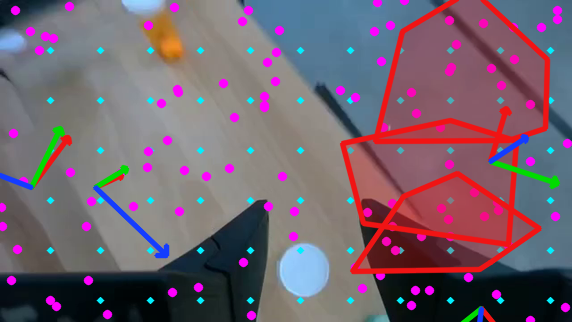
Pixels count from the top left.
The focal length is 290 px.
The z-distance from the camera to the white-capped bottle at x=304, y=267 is 15 cm.
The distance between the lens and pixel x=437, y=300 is 6 cm.
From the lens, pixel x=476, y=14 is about 154 cm away.
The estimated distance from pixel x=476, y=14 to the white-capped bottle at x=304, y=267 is 191 cm.
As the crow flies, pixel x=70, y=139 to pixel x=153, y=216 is 9 cm.
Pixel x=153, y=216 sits 21 cm from the camera.
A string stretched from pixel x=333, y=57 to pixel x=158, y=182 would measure 135 cm.
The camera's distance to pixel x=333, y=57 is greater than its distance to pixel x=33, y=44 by 119 cm.
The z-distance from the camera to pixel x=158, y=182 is 22 cm.
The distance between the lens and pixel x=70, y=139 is 22 cm.
